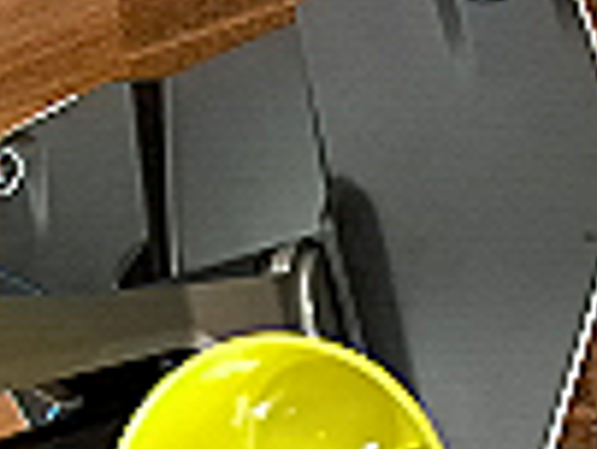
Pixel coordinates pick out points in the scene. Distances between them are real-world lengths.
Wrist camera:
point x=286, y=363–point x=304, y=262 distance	202 millimetres.
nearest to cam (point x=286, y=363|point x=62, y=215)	Point x=286, y=363.
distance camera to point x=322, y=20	497 millimetres.
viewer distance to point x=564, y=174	378 millimetres.
